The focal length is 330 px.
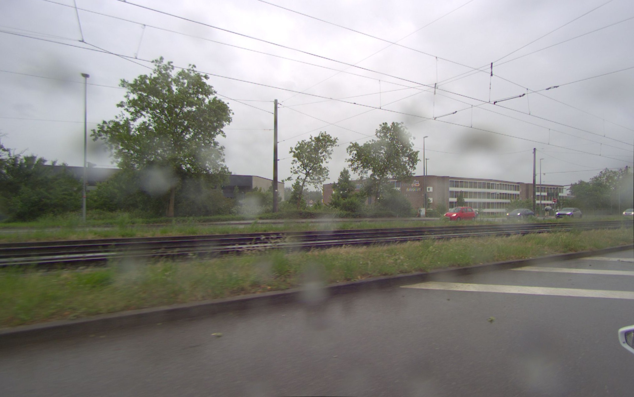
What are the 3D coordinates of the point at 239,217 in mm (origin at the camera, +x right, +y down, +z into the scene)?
(-7448, 1464, 30372)

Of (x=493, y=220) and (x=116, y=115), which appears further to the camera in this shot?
(x=116, y=115)

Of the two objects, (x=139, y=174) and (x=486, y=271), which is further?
(x=139, y=174)

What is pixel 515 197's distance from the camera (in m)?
71.3

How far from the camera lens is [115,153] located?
2753cm

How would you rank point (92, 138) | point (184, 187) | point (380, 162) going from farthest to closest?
point (380, 162)
point (184, 187)
point (92, 138)

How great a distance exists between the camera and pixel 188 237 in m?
12.0

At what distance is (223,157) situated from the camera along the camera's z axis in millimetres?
28897

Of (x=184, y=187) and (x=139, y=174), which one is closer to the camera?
(x=139, y=174)

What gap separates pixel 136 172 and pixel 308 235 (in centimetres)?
2097

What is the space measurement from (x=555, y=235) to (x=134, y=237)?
14.9 m

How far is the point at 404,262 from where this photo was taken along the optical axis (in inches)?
260

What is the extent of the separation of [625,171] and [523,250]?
96.3 meters

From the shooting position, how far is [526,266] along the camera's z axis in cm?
753

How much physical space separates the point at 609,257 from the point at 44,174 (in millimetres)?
39134

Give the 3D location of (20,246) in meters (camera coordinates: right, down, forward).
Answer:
(-8.79, 1.30, 9.57)

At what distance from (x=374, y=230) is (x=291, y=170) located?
19.9 meters

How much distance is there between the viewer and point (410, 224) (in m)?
18.2

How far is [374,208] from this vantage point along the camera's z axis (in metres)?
39.1

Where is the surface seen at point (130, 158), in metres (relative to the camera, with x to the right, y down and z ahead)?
(-14.32, -3.11, 24.70)

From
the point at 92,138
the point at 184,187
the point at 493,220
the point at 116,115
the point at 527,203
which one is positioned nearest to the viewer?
the point at 493,220

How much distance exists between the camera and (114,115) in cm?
2896

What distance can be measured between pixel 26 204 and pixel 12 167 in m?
3.72
